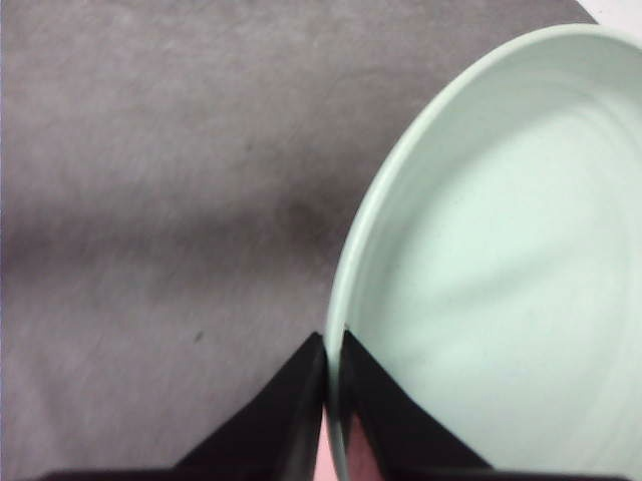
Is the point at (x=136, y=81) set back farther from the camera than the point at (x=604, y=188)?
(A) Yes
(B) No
(A) Yes
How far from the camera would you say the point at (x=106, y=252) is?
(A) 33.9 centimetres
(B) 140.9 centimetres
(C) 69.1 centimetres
(A) 33.9 centimetres
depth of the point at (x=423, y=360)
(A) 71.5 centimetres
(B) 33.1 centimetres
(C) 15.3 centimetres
(C) 15.3 centimetres
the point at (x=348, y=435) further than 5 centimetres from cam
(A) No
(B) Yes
(B) Yes
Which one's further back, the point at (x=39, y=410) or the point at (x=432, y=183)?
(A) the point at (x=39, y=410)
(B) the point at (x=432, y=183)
(A) the point at (x=39, y=410)
